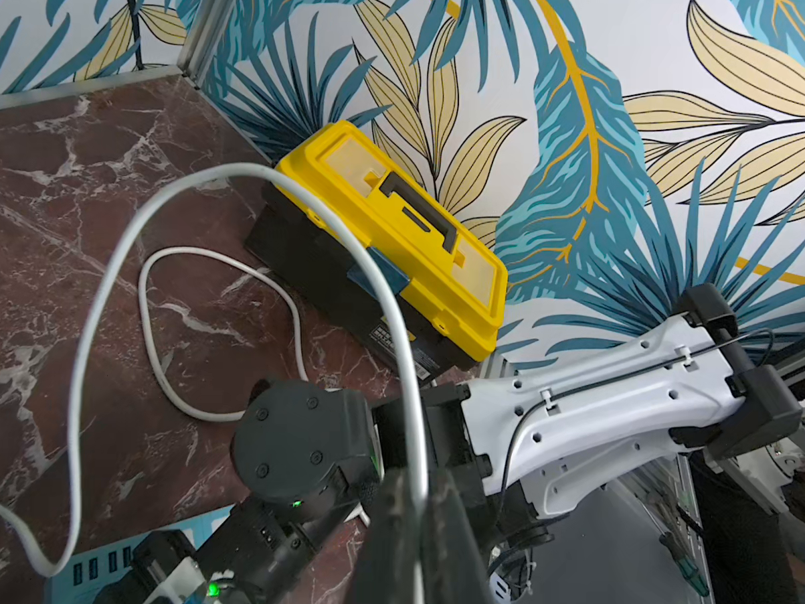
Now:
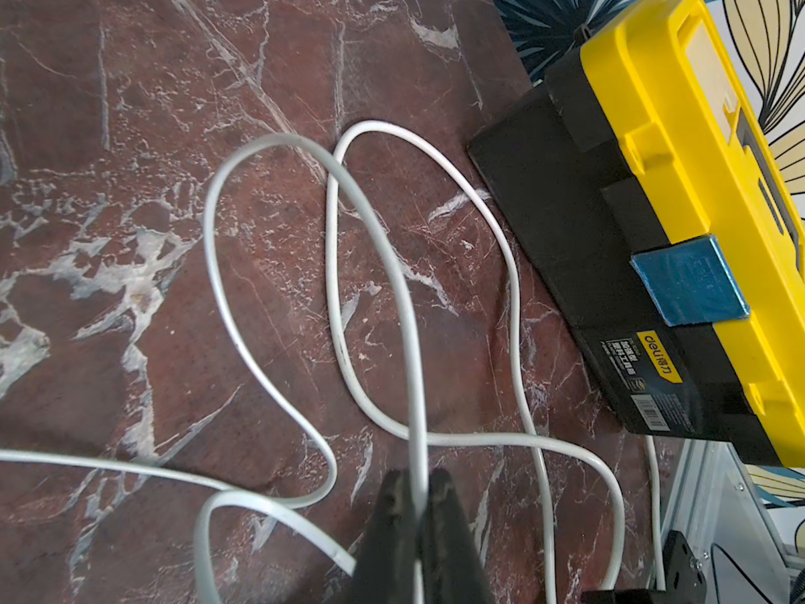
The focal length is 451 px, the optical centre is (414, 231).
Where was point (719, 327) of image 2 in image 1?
[402, 294]
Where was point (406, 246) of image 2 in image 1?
[206, 315]
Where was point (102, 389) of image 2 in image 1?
[7, 432]
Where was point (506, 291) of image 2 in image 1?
[293, 324]
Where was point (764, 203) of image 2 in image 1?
[407, 219]
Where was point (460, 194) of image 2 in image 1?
[244, 274]
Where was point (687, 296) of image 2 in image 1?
hidden
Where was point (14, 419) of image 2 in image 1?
out of view
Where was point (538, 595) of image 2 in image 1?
hidden
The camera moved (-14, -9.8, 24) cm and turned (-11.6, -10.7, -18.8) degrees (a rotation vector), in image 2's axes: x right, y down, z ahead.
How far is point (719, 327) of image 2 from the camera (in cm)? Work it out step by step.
Match in image 1: (402, 294)
Lens distortion: small
Corrected for the turn = (402, 294) rotated by (11.6, 10.7, 18.8) degrees = (481, 210)
Parallax in x = 481 - 719 = -238 px
Pixels from centre = 481 - 414 = 67 px
Depth = (focal length * move right - pixels from centre * move ahead) / parallax = (451 * (-14) - 67 * 24) / (-238) = (-6314 - 1608) / (-238) = -7922 / (-238) = 33.3 cm
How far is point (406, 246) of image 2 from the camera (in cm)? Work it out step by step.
Match in image 1: (206, 315)
Lens distortion: small
Corrected for the turn = (206, 315) rotated by (11.6, 10.7, 18.8) degrees = (300, 168)
Parallax in x = 300 - 406 = -106 px
Pixels from centre = 300 - 414 = -114 px
Depth = (focal length * move right - pixels from centre * move ahead) / parallax = (451 * (-14) - (-114) * 24) / (-106) = (-6314 - (-2736)) / (-106) = -3578 / (-106) = 33.8 cm
